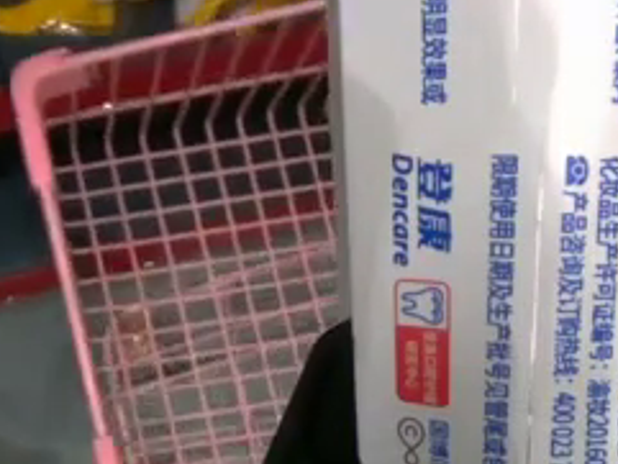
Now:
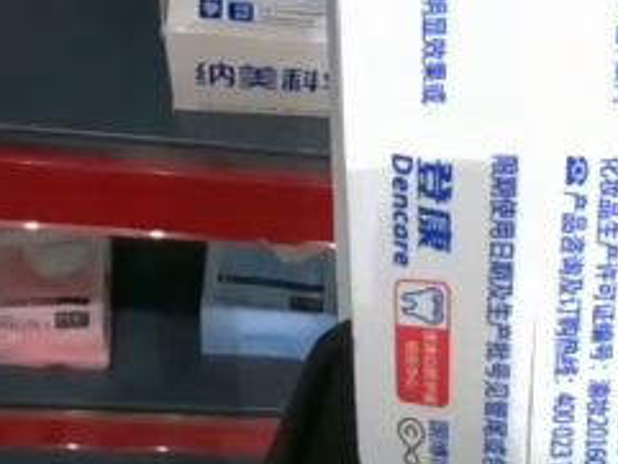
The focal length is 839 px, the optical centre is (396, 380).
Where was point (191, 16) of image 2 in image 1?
out of view
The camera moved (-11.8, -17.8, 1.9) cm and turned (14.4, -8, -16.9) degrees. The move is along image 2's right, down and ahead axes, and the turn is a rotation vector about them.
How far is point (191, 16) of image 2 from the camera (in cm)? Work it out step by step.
In image 1: out of view, so can't triangulate
Depth by eye ~ 30.0 cm
